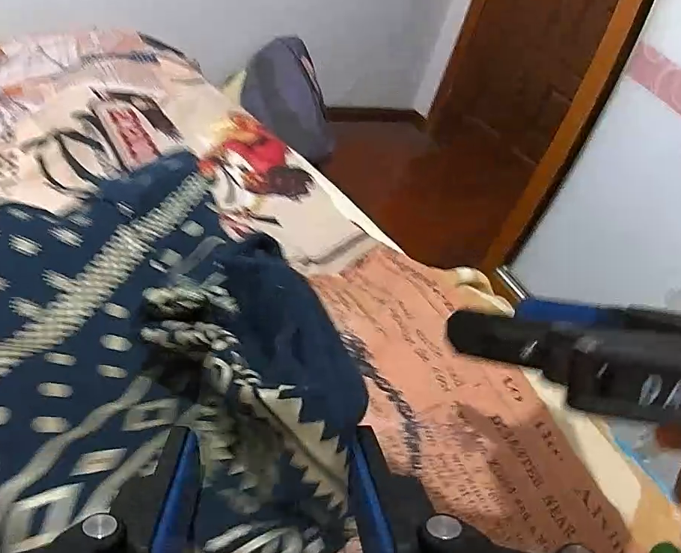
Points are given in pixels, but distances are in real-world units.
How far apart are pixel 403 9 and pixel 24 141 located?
1755mm

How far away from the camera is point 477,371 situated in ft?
1.10

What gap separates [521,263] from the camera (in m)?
1.24

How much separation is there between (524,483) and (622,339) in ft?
0.66

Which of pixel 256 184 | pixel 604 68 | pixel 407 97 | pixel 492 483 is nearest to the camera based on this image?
pixel 492 483

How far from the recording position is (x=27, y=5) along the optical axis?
89.8 centimetres

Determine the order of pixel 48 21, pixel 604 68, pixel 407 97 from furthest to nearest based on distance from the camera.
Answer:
1. pixel 407 97
2. pixel 48 21
3. pixel 604 68

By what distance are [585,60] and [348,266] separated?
63.09 inches

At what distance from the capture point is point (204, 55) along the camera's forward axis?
1388 mm

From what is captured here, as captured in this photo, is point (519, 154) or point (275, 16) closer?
point (275, 16)

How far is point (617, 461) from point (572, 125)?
906 millimetres

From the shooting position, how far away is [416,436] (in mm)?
293

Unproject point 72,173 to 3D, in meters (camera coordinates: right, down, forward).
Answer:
(-0.258, -0.109, 0.390)

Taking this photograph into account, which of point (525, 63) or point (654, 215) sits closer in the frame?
point (654, 215)

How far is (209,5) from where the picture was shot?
126.5cm

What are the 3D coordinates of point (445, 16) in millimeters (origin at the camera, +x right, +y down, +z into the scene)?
(518, -1199, 1842)

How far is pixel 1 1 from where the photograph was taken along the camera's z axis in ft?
2.74

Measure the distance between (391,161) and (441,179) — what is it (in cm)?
22.0

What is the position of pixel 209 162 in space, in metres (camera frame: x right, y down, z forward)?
(-0.145, -0.133, 0.499)

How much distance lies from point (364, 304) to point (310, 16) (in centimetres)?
151.8

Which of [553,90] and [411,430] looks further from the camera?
[553,90]

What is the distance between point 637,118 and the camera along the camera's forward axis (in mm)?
869

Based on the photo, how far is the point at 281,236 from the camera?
0.44 m
